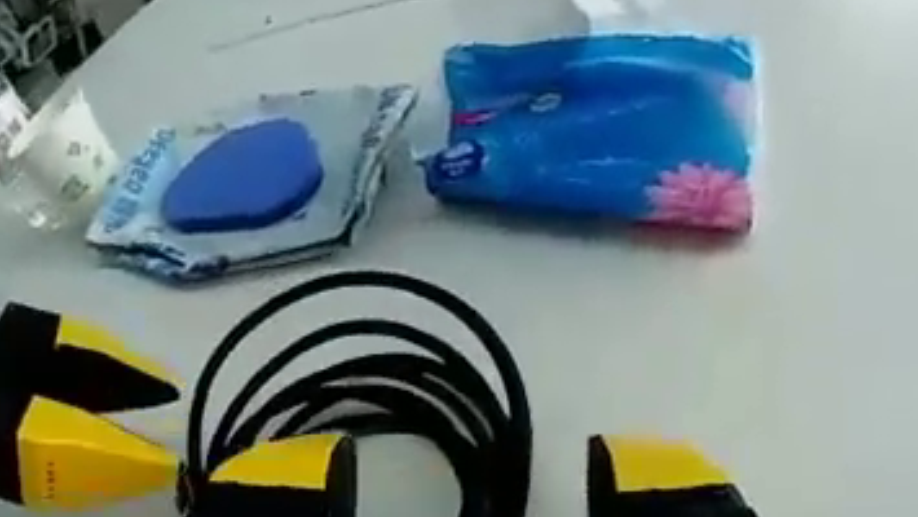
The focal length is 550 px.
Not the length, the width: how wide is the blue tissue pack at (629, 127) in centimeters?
6.8cm
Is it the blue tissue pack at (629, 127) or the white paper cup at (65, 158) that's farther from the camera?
The white paper cup is the farther one.
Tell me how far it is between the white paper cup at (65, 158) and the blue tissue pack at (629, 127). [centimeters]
It comes to 34.3cm.
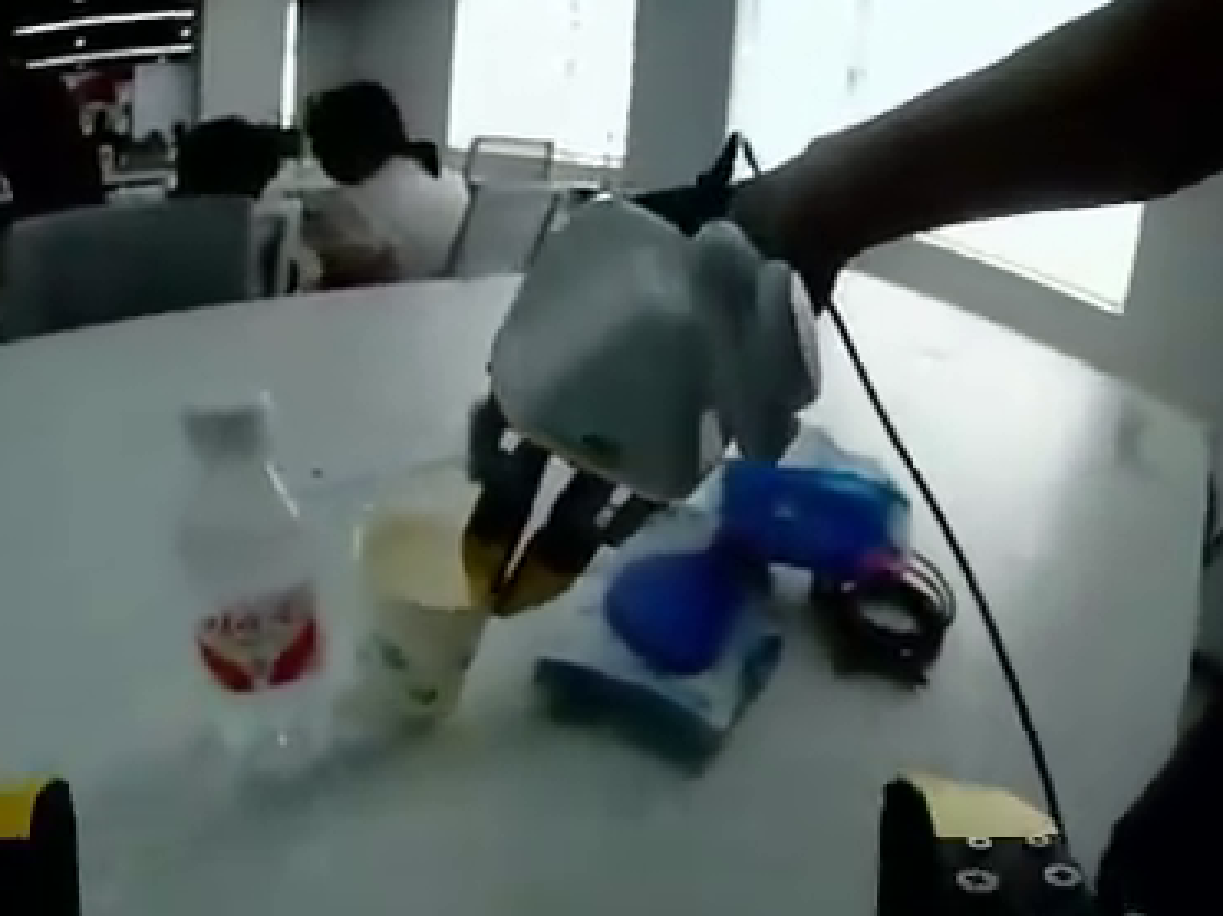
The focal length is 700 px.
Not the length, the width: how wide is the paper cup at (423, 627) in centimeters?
5.4cm
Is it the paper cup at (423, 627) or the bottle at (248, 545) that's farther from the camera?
The paper cup is the farther one.
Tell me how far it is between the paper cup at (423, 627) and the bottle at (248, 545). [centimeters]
It comes to 8.6cm.
